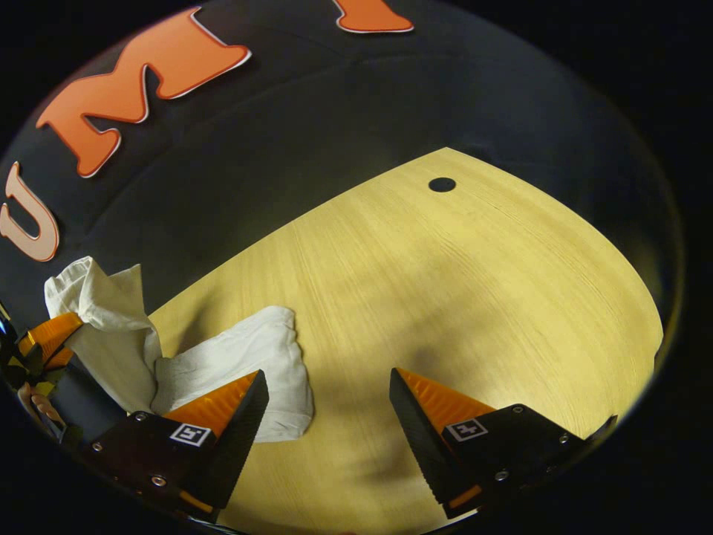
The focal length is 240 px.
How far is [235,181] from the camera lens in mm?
386

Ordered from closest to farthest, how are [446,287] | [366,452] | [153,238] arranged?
[366,452]
[446,287]
[153,238]

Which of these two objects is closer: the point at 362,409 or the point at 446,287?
the point at 362,409

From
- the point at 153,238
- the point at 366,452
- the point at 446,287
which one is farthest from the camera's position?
the point at 153,238

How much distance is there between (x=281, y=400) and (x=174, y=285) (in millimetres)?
522

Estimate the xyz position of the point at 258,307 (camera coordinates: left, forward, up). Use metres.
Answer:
(0.170, 0.388, -0.081)

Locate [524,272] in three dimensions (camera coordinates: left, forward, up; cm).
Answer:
(-21.7, 25.0, -0.5)

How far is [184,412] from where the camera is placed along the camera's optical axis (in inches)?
2.67

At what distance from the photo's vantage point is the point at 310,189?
1.583 feet

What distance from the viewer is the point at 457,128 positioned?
0.459 m

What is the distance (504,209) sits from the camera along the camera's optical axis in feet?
1.060

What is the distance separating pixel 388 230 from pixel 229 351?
1.097 ft

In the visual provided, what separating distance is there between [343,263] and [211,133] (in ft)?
1.128

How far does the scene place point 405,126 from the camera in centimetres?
43.0

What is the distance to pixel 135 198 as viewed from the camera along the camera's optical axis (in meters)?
0.286

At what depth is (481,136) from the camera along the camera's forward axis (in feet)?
1.437

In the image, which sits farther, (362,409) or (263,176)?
(263,176)

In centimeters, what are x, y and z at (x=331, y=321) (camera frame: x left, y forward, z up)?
(3.3, 31.9, -8.4)

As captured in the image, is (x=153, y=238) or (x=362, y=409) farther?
(x=153, y=238)

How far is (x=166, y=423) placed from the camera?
0.051 meters

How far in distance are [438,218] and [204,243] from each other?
1.616 ft

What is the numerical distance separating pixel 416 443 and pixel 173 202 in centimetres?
52.4

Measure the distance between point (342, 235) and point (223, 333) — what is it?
28.7cm
